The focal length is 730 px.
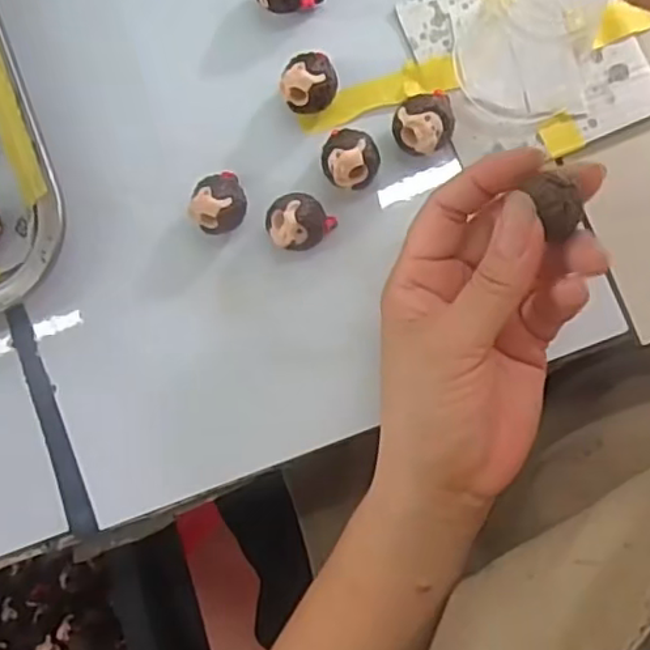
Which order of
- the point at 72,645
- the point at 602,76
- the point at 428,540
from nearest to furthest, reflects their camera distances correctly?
the point at 428,540, the point at 602,76, the point at 72,645

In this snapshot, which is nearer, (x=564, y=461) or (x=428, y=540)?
(x=428, y=540)

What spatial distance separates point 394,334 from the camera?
0.282m

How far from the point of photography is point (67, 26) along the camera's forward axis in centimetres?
33.3

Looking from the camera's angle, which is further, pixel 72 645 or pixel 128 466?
pixel 72 645

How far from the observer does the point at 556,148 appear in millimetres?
320

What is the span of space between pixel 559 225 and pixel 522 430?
83mm

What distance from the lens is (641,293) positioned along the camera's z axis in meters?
0.322

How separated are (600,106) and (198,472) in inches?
9.47

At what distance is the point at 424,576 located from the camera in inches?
11.52

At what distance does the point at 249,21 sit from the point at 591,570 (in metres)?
0.271

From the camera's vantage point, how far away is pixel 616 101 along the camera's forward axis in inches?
12.52

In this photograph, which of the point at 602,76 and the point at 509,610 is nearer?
the point at 509,610

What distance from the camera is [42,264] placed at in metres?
0.323

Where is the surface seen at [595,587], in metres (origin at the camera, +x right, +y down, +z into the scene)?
(0.088, 0.086, 0.242)

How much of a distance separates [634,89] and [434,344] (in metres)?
0.155

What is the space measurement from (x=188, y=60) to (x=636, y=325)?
0.764 feet

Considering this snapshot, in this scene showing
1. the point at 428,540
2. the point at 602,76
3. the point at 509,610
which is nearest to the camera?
the point at 509,610

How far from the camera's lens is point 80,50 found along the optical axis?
0.332 metres

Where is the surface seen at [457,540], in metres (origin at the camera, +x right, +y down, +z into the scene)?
(0.052, 0.086, 0.294)

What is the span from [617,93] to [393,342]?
0.496ft

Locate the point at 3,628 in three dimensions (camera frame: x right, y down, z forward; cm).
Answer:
(-27.1, 25.6, 61.9)

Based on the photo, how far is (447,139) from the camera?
319mm
